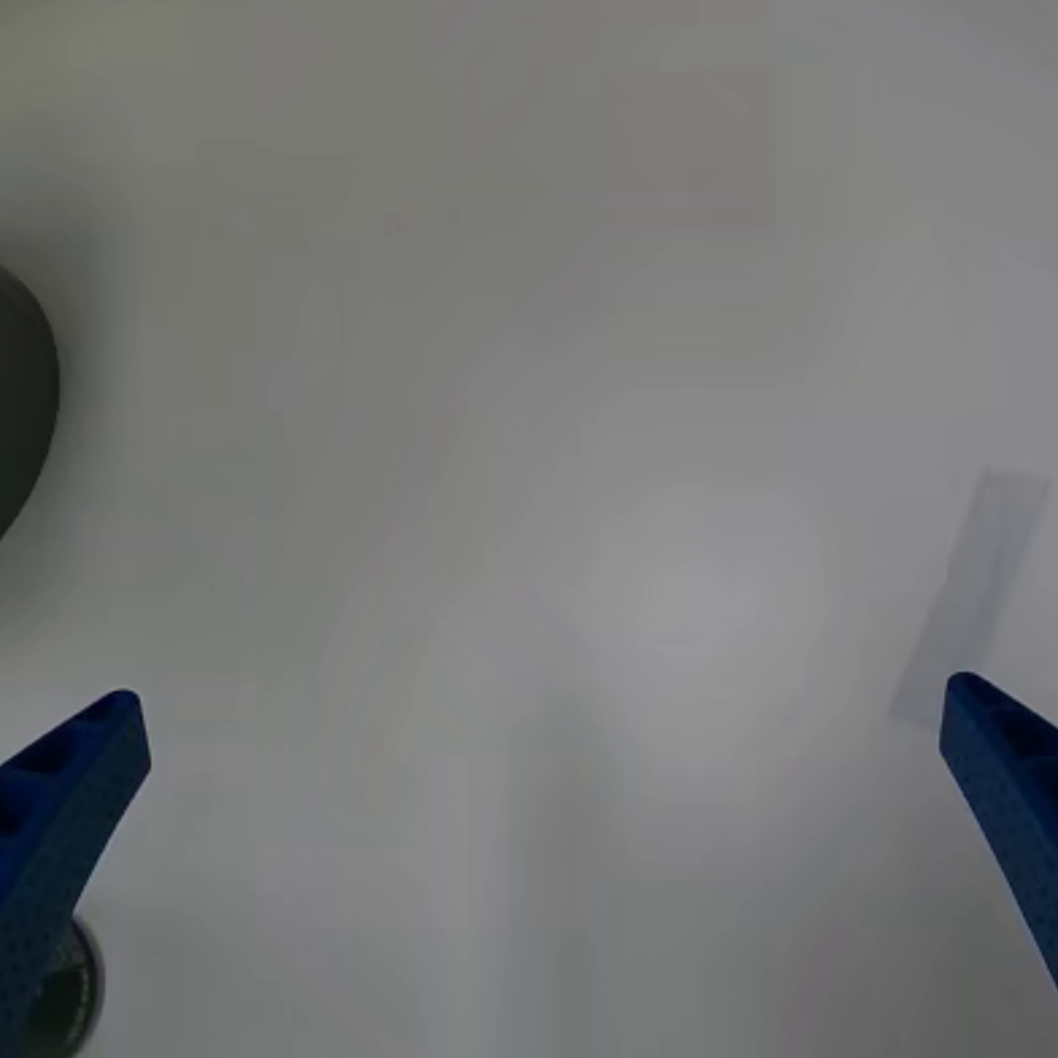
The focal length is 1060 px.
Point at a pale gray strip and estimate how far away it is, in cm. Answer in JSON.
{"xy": [972, 597], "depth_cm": 31.8}
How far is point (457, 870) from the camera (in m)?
0.326
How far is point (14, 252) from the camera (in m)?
0.433
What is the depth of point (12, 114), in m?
0.455
